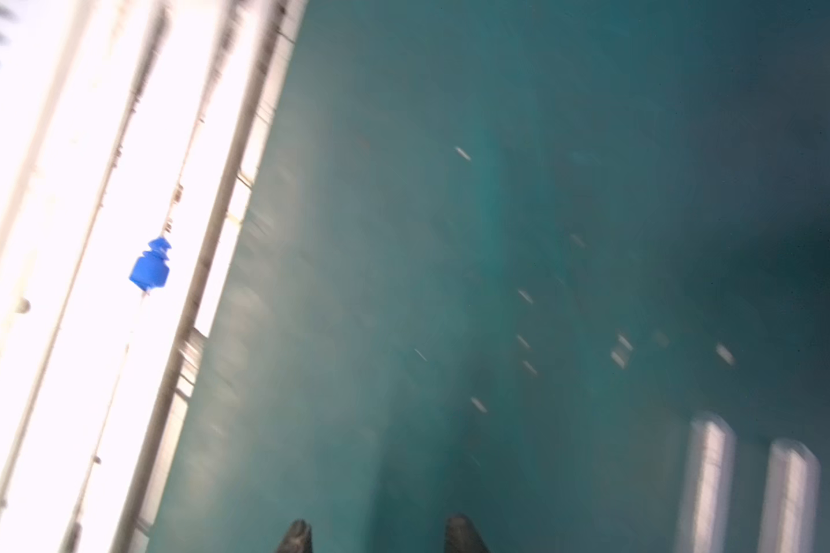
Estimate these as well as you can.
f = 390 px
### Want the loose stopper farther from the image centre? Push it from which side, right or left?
Right.

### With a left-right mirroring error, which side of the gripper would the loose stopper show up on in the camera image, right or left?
Right.

